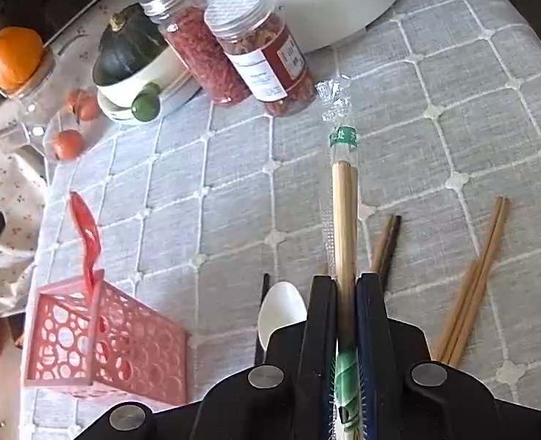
What distance is the point at column 215, row 374 from the camera at, in millimetres? Digits only.
Answer: 316
From the camera, how far is the point at column 510, row 305, in millimetres? Digits only.
Answer: 237
So how far away from us is the point at column 175, row 232 in this picture, in millimetres? Digits only.
Answer: 407
What is the distance between the point at column 510, row 305 and the point at column 372, row 123, measured point to point, in millimetres? Digits only.
Answer: 190
If you measured straight from the point at column 175, row 232 to the point at column 215, row 374 with a ruler, what would you get, in millimetres? Digits only.
Answer: 143
For the point at column 7, row 191 and the point at column 160, row 114, whose distance to the camera is larger?
Answer: point at column 7, row 191
In this picture, how far from the camera is the point at column 304, row 237, in millimetres? Digits only.
Answer: 338
How far does the point at column 7, row 191 sit from the point at column 160, row 114, in millimetres? Digits only.
Answer: 356
